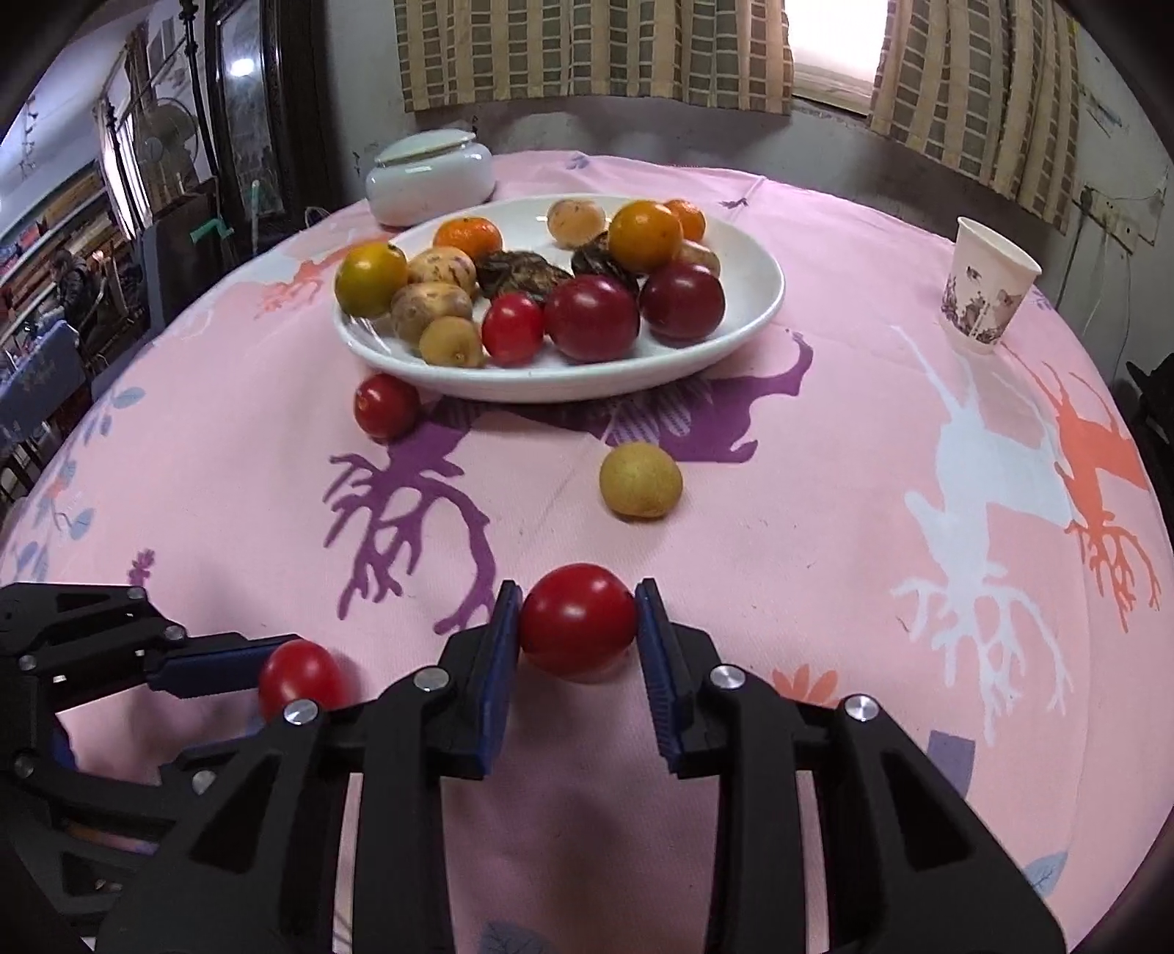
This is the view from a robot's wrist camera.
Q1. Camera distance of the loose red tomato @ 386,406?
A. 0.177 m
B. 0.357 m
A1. A

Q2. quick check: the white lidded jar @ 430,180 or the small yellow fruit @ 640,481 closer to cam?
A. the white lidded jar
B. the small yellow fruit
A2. B

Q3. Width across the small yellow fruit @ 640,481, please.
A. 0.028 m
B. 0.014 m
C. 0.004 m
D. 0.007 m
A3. A

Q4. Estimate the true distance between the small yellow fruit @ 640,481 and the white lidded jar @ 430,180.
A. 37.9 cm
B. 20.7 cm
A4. A

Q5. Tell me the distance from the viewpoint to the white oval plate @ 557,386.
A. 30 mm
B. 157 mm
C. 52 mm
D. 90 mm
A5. B

